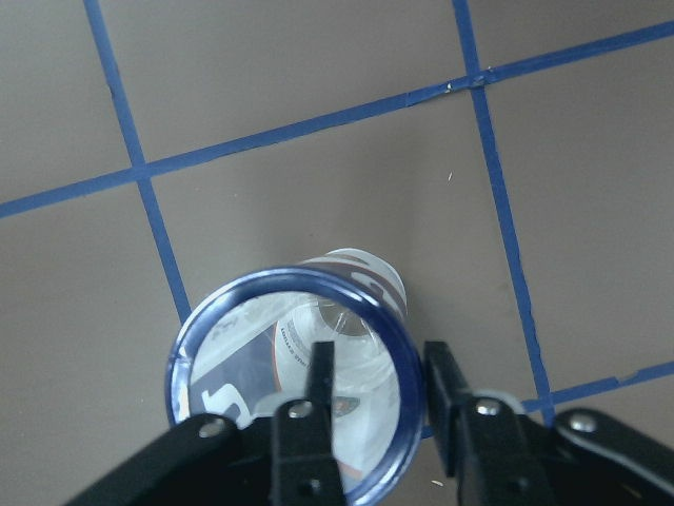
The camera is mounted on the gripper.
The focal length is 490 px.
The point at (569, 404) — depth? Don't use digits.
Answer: three hundred sixty-seven millimetres
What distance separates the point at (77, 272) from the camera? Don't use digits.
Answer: three hundred fifty-four millimetres
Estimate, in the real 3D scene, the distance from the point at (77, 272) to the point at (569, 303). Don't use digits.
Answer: three hundred fifty-seven millimetres
